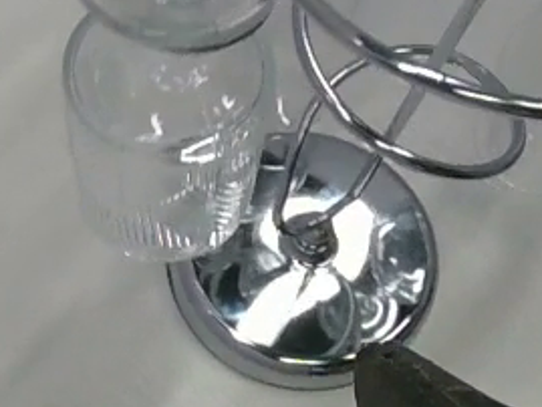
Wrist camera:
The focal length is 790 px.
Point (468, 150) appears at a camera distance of 49 cm.
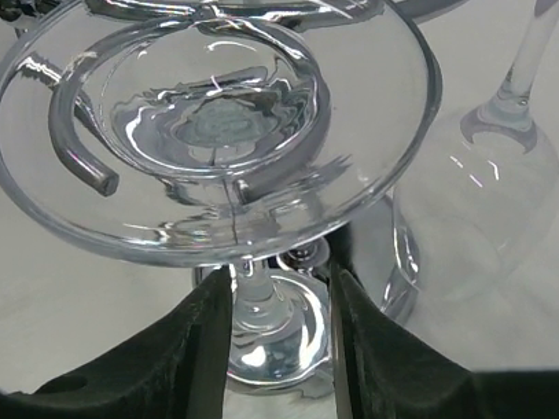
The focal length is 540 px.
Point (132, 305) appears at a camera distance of 36 cm.
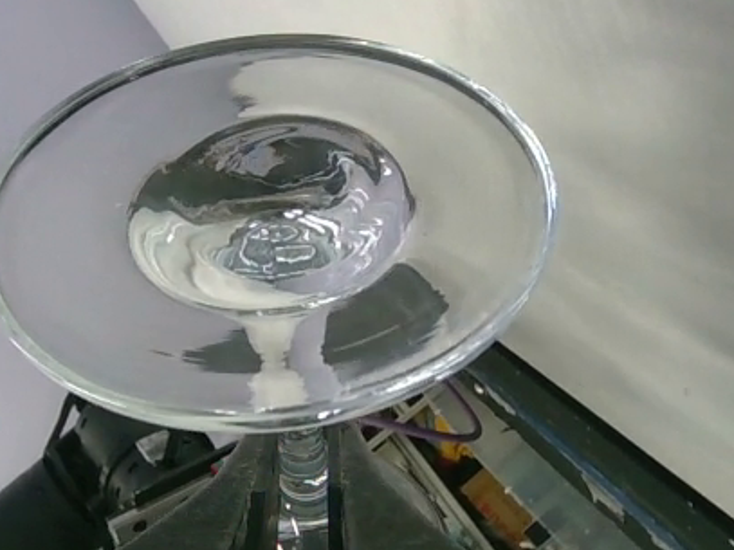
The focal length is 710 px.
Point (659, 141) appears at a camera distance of 12 cm.
